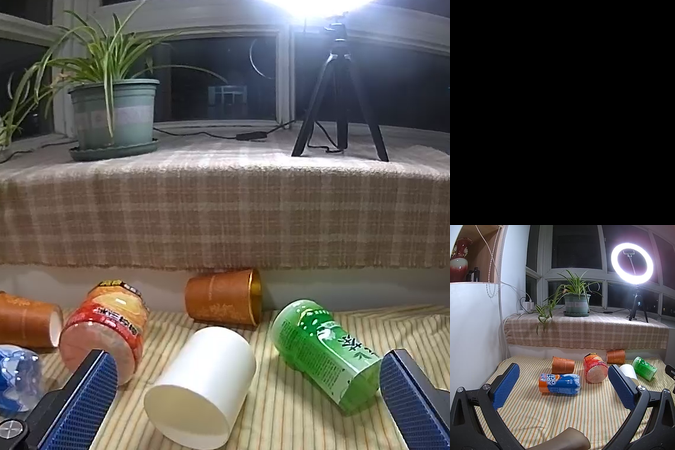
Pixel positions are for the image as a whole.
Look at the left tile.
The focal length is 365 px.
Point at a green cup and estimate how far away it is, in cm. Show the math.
Position in the image: (326, 357)
Edges: (307, 378), (348, 332)
Size in the image = sqrt((348 - 307)^2 + (378 - 332)^2) = 62 px
Actual size: about 5.9 cm
Distance = focal length * actual size / size in the image = 365 * 5.9 / 62 = 34.7 cm
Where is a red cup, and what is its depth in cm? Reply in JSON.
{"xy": [105, 333], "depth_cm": 32.0}
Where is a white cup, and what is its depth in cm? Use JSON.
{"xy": [202, 395], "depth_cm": 25.1}
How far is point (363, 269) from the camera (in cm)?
46.9
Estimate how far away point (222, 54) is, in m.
1.074
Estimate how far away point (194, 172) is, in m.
0.422
